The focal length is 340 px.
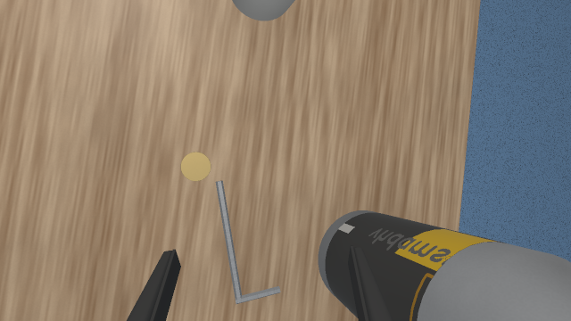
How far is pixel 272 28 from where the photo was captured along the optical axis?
0.797ft

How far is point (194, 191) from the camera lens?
0.746 ft

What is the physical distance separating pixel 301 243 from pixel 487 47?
4.732ft

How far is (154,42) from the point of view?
0.224m

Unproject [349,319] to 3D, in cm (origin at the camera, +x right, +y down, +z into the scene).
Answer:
(4.6, 11.6, 24.9)

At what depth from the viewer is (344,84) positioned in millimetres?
254

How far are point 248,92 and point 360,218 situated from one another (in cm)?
11.5

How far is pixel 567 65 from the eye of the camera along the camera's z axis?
1.436 metres

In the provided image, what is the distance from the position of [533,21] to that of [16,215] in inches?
70.20

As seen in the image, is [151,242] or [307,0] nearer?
[151,242]

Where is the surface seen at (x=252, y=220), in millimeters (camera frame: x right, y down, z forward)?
(-22, 41, 236)

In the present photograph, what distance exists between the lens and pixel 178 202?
0.225m

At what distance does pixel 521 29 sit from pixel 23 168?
1707 mm

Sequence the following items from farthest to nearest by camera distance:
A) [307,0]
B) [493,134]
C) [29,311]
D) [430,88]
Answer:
[493,134], [430,88], [307,0], [29,311]

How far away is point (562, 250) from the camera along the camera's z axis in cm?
140.0

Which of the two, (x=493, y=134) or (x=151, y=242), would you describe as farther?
(x=493, y=134)

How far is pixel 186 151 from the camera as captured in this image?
0.227 meters

